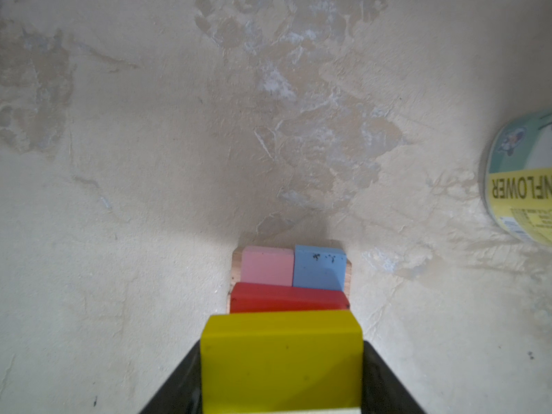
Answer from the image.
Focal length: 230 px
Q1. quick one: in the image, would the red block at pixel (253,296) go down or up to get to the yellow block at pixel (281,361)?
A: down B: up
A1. A

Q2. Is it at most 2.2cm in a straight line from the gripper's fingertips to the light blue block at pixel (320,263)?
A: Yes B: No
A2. B

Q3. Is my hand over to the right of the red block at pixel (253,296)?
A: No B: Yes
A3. B

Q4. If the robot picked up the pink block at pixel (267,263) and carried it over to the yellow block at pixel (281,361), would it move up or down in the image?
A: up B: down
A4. B

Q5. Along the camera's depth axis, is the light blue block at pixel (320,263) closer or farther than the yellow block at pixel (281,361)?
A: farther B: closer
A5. A

